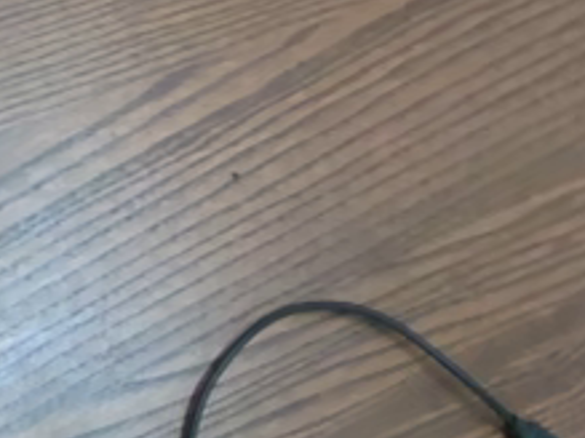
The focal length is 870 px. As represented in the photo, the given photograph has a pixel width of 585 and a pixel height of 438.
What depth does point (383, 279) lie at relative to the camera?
0.417 metres

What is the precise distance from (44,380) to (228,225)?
0.352ft

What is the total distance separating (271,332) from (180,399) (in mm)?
52

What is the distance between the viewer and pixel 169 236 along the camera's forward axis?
38.0 centimetres

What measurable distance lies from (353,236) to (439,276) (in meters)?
0.047

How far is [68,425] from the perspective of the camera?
343mm

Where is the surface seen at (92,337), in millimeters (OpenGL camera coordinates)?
(-85, -50, -356)

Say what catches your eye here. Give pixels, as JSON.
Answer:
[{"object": "looped strand", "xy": [367, 313]}]

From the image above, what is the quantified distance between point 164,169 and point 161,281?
0.051 metres

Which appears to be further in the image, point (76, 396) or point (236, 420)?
point (236, 420)

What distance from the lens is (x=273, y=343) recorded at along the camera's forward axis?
1.271 ft

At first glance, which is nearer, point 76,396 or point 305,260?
point 76,396

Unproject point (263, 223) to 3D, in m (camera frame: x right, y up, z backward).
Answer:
(-0.015, -0.002, -0.399)

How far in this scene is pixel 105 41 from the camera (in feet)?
1.277

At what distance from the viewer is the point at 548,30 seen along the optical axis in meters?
0.489

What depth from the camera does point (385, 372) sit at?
40.6 cm

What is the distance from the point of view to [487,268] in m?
0.440
